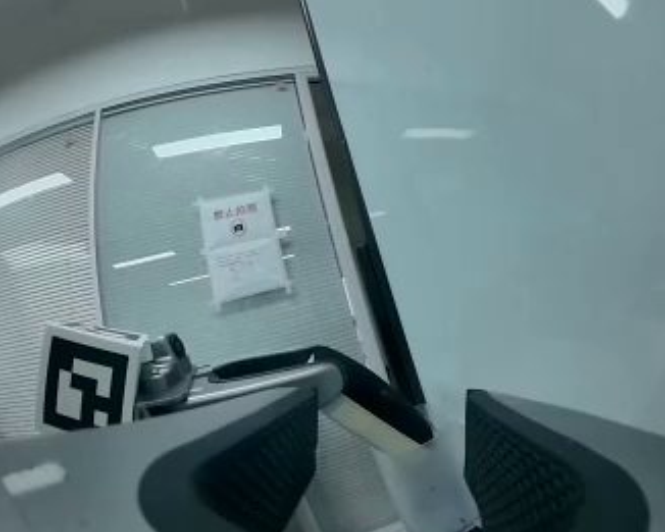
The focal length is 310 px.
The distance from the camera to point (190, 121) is 5 feet.
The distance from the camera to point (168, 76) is 5 feet.
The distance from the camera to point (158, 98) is 5 feet.
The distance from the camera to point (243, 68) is 5 feet.
